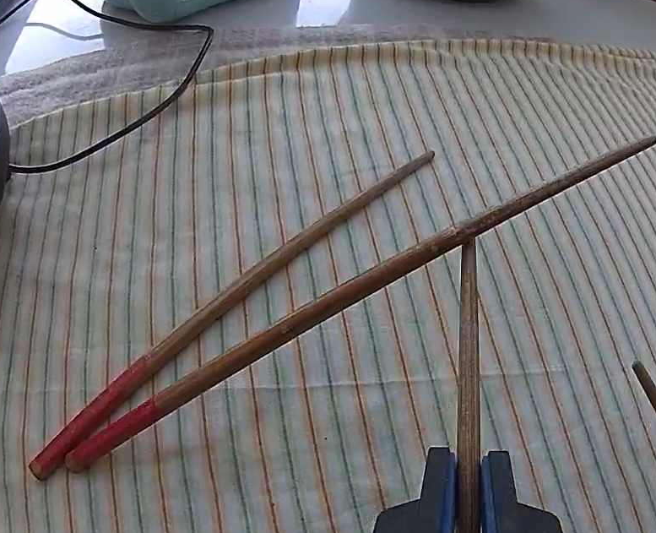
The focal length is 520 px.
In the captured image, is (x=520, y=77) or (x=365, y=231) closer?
(x=365, y=231)

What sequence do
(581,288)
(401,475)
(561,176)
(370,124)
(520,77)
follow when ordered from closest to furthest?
(401,475)
(581,288)
(561,176)
(370,124)
(520,77)

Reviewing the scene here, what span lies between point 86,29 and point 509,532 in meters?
0.391

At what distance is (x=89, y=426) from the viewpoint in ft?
0.538

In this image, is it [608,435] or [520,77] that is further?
[520,77]

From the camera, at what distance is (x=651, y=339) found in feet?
0.642

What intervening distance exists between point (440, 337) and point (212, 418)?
90mm

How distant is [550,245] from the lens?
0.222m

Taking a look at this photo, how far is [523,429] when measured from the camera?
0.172m

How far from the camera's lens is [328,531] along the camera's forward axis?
0.151m

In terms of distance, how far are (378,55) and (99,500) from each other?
26.7 centimetres

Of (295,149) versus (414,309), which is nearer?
(414,309)

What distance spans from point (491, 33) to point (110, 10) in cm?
28.1

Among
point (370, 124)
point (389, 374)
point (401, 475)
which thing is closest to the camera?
point (401, 475)

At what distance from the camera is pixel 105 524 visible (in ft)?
0.488

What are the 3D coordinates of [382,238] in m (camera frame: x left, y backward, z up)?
(-0.023, -0.219, 0.012)

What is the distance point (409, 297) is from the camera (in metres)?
0.202

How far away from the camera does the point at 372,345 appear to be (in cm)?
19.0

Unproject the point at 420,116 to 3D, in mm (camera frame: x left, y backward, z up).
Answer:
(-45, -266, 80)

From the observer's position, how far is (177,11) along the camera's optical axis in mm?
300

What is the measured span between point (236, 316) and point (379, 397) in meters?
0.061

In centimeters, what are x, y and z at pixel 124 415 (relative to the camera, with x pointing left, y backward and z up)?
(7.3, -16.6, -4.7)
